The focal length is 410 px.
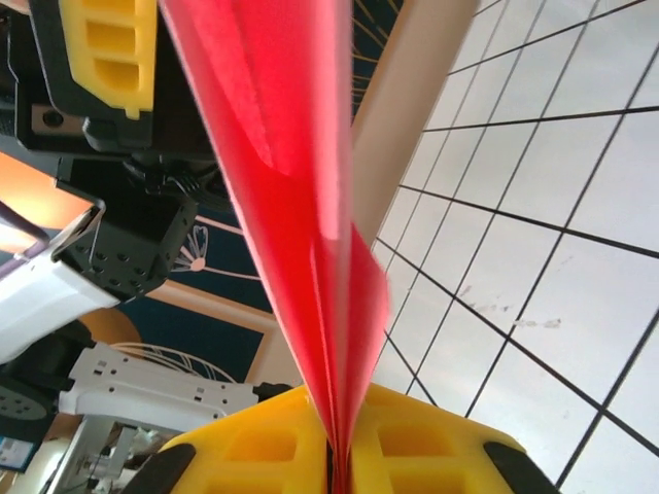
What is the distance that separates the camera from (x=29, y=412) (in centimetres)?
39.8

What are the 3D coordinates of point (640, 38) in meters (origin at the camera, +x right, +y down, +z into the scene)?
(0.249, -0.170, 0.323)

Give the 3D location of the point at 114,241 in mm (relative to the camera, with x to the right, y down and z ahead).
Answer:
(-128, -6, 242)

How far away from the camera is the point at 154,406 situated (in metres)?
0.43

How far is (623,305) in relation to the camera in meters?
0.26

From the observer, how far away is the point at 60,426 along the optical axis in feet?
1.86

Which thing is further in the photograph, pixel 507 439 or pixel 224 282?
pixel 224 282

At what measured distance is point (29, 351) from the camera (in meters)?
0.39

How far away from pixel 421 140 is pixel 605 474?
1.831 ft

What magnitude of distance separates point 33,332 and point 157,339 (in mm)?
464

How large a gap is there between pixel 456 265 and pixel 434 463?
419 millimetres

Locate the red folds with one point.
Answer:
(278, 154)

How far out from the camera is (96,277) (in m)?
0.28

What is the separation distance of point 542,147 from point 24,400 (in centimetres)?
55.1

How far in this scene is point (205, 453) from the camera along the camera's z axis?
0.201 ft

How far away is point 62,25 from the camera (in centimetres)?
9.2

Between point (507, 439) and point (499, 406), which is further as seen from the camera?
point (499, 406)

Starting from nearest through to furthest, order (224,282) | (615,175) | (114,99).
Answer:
(114,99) → (615,175) → (224,282)
